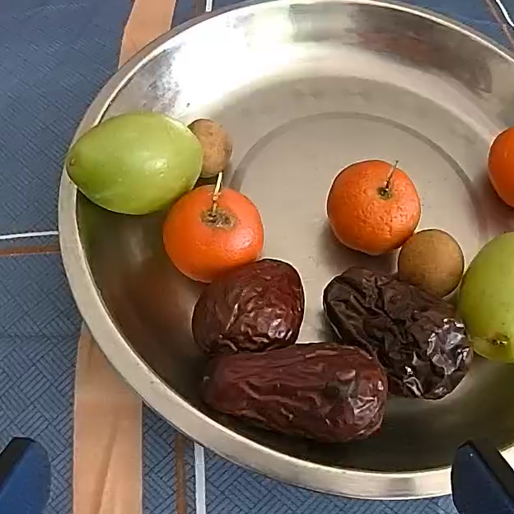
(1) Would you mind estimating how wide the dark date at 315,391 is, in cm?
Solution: ~2.6 centimeters
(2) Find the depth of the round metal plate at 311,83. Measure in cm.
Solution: ~23.4 centimeters
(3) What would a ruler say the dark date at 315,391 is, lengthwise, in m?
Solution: ~0.053 meters
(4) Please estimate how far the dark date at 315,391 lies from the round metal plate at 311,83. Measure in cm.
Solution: ~16.5 centimeters
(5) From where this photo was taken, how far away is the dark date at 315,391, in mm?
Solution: ~139 millimeters
